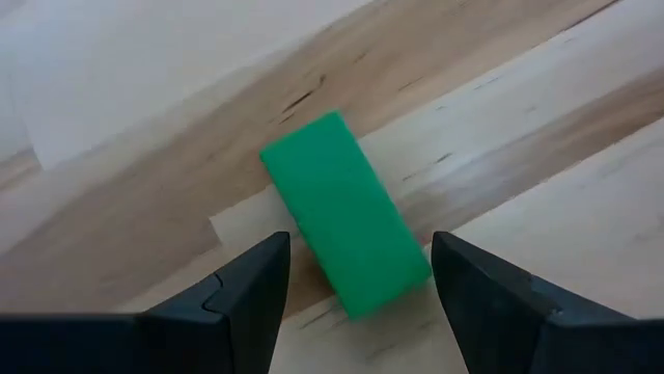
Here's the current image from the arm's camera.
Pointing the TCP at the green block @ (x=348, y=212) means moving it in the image up.
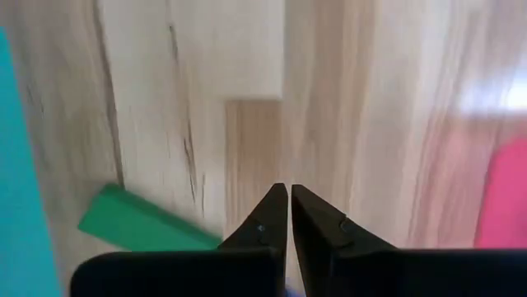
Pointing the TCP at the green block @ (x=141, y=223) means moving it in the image down.
